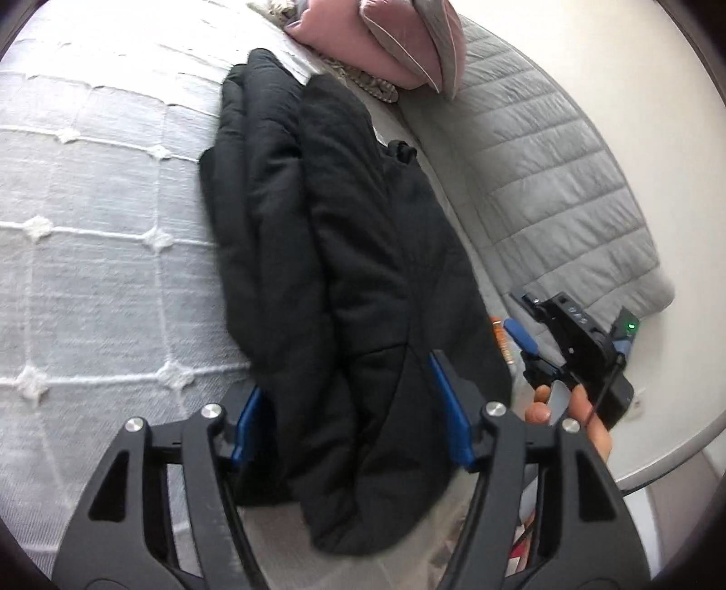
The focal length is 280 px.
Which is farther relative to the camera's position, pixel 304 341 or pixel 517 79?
pixel 517 79

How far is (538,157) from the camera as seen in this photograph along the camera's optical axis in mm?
609

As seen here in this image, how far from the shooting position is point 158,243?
0.112 meters

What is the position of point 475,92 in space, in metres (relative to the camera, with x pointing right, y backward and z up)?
(0.404, -0.684, 0.643)

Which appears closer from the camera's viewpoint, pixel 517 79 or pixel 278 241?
pixel 278 241

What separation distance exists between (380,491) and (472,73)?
107.4cm

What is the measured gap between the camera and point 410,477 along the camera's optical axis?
0.338ft

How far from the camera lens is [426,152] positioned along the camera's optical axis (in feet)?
2.710

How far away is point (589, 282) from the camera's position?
559 millimetres

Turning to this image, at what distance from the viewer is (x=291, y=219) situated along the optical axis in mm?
115

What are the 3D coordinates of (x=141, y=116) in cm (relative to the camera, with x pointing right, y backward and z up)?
(-13.5, -11.4, 11.0)

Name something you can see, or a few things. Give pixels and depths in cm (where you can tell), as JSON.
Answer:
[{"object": "grey quilted headboard", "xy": [544, 172], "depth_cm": 60.8}, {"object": "pink pillows", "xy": [399, 41]}, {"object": "folded black coat", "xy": [345, 253], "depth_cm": 11.9}, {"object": "white bedspread", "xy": [91, 226]}]

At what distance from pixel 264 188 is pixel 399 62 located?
783mm

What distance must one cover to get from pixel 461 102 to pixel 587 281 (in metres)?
0.676

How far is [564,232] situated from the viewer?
59.8 centimetres

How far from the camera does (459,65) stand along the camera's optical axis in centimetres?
58.0

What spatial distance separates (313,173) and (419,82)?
2.781 feet
